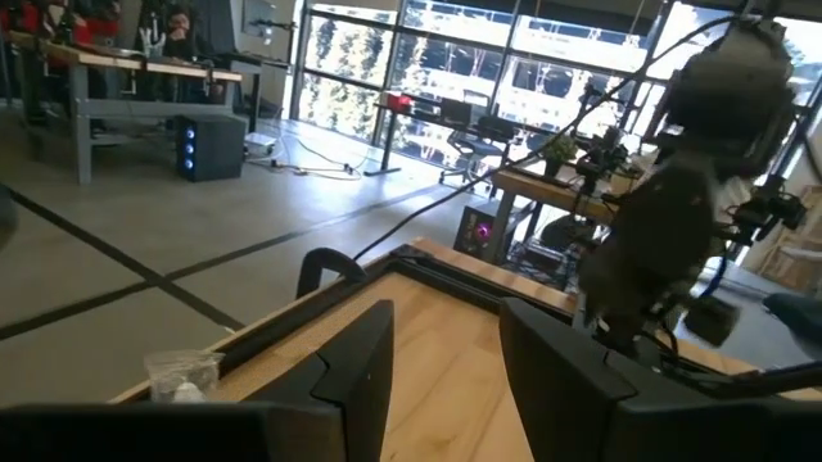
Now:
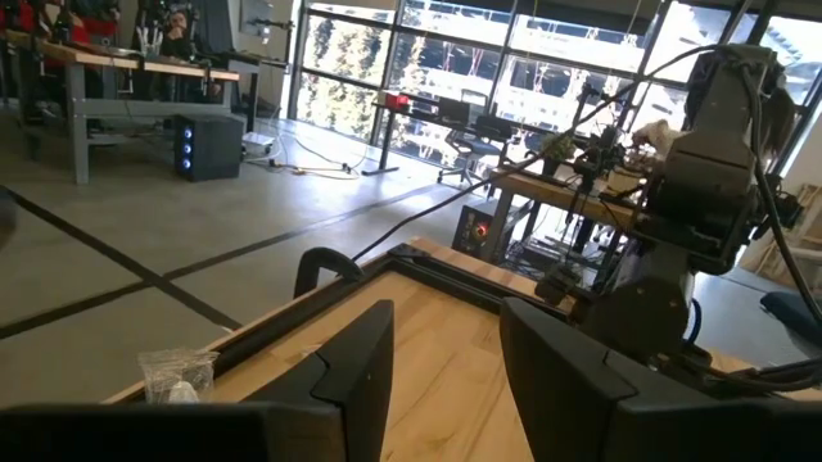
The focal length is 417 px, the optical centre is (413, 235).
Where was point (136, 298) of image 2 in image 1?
[139, 298]
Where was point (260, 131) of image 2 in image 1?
[262, 132]
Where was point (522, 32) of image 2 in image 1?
[524, 33]
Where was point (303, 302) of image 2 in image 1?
[306, 302]
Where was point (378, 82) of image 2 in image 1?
[380, 83]
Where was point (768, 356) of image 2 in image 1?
[773, 358]
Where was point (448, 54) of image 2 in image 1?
[450, 55]
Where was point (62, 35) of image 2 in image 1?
[65, 35]
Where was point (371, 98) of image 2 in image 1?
[373, 98]
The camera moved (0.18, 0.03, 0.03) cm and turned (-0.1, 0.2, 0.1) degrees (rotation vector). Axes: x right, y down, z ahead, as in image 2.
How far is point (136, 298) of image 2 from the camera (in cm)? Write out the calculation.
In image 1: (139, 298)
Lens distortion: small
Without the rotation = (139, 298) rotated by (0.1, -0.2, -0.1) degrees = (137, 298)
Parallax in x = 137 - 136 = 1 px, too small to triangulate
Depth by eye ~ 190.7 cm
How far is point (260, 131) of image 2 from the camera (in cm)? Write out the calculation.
In image 1: (262, 132)
Lens distortion: small
Without the rotation = (262, 132) rotated by (0.1, -0.2, -0.1) degrees = (260, 131)
Parallax in x = 260 - 260 = 0 px, too small to triangulate
Depth by eye ~ 486.3 cm
